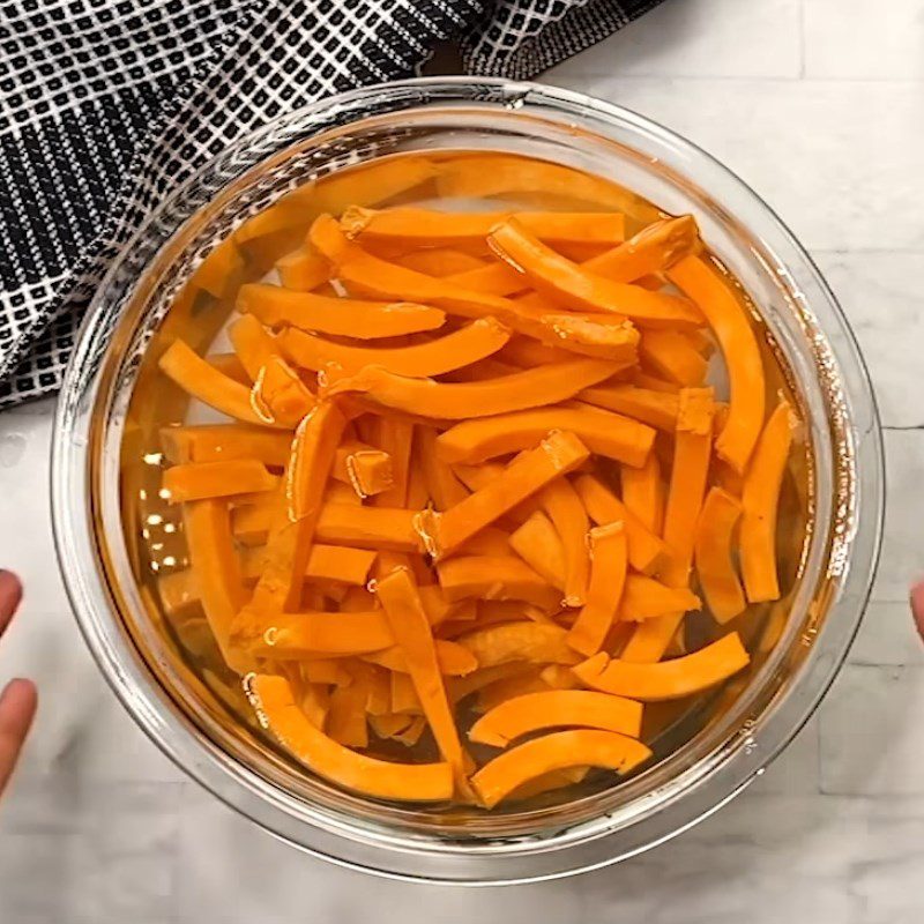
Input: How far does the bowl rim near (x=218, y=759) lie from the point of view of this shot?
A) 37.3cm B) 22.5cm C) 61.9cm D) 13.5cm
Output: C
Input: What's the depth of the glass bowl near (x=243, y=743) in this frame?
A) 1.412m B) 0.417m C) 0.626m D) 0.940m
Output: C
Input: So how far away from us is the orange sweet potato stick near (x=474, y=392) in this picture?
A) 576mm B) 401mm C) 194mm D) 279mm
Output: A
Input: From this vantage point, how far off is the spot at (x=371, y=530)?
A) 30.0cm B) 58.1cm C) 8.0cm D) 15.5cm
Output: B
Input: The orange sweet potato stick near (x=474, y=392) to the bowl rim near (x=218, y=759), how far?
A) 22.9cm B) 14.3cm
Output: B
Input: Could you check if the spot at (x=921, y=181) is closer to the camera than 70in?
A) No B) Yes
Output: B
